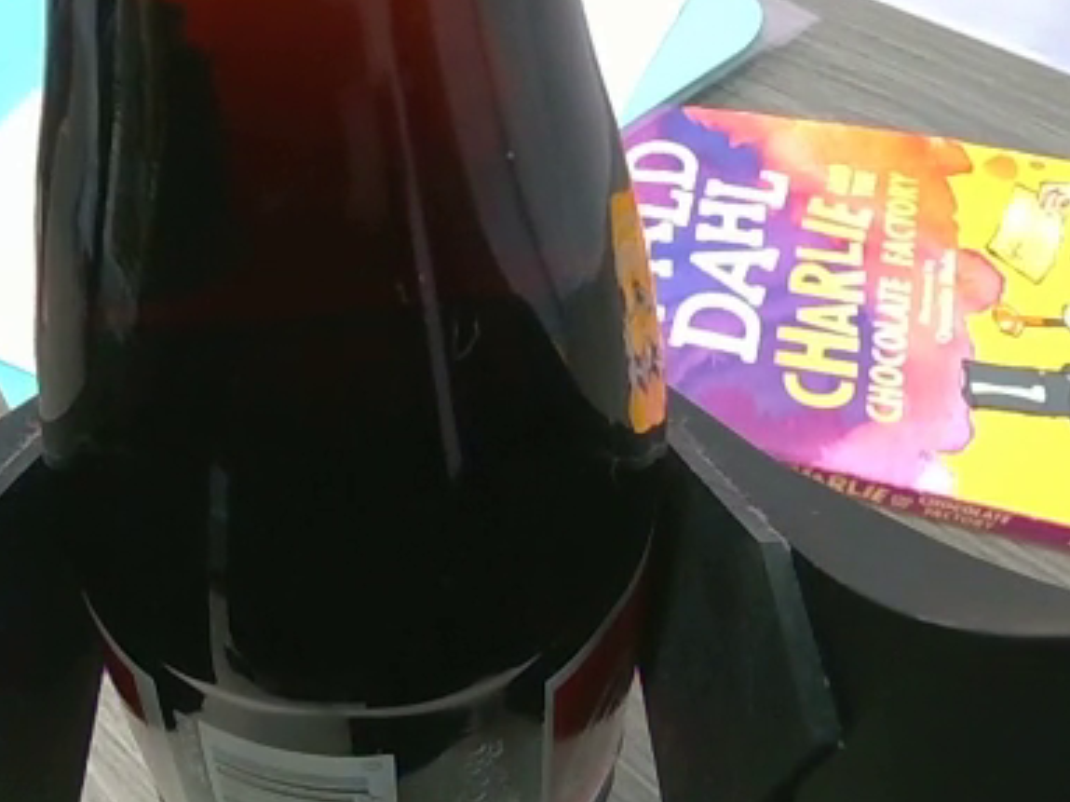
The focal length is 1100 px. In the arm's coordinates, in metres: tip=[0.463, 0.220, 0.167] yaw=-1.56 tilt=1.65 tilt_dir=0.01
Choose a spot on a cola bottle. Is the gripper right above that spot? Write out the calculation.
Cola bottle: pixel (347, 339)
Going straight down, the gripper lands at: (415, 770)
Offset right in the image ≈ 0.003 m
Offset up in the image ≈ -0.038 m, after correcting for the viewing angle (in raw pixels, the point is above the landing spot)
Image right, in the arm's axes = (cos(yaw), sin(yaw)) = (cos(-1.56), sin(-1.56)) = (0.011, -1.000)
Image up, in the arm's axes = (-sin(yaw), cos(yaw)) = (1.000, 0.011)
Move = offset right * image right + offset up * image up = 0.003 * (0.011, -1.000) + (-0.038) * (1.000, 0.011) = (-0.038, -0.003) m
Target = tip + move = (0.463, 0.220) + (-0.038, -0.003) = (0.425, 0.217) m
Length of the move = sqrt((-0.038)^2 + (-0.003)^2) = 0.038 m
Lined up (within 0.02 m)? 0.038 >= 0.02, so no
